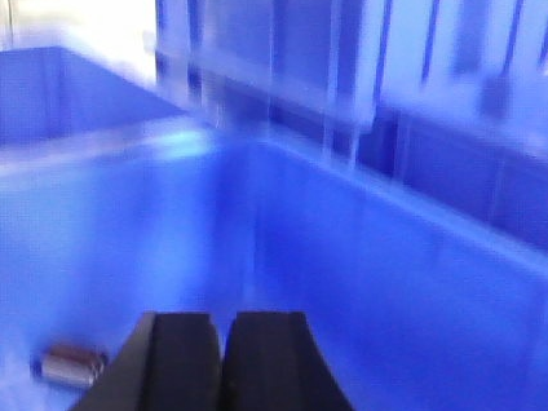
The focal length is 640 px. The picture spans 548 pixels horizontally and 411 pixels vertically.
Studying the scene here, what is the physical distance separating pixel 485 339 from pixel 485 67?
0.44 meters

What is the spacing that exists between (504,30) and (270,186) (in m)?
0.38

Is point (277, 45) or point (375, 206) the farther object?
point (277, 45)

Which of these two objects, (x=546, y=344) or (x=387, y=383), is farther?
(x=387, y=383)

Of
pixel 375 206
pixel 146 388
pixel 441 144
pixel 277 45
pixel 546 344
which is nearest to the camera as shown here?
pixel 146 388

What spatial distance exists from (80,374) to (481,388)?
0.871 feet

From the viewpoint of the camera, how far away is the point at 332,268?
493 millimetres

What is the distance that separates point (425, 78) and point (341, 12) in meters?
0.13

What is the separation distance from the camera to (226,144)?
52.7 cm

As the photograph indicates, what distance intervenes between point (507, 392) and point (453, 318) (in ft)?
0.16

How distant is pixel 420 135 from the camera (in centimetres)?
58.6

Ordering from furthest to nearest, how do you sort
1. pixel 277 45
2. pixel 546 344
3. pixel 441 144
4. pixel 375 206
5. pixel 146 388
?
pixel 277 45 → pixel 441 144 → pixel 375 206 → pixel 546 344 → pixel 146 388

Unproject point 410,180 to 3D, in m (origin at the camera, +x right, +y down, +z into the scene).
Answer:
(0.129, -0.025, 0.624)

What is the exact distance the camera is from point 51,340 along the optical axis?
1.568 feet

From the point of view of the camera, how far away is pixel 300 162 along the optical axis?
1.620 ft

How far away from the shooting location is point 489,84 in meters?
0.71

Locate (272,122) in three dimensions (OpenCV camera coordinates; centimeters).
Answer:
(-0.2, -9.3, 71.2)

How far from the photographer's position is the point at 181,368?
0.10 metres

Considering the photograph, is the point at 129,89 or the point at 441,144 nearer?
the point at 441,144

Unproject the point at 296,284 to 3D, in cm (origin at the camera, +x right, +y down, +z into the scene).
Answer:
(1.8, 6.6, 53.6)

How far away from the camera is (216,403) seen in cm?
9.1

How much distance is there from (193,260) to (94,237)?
0.10 m

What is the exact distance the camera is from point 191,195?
0.52 metres
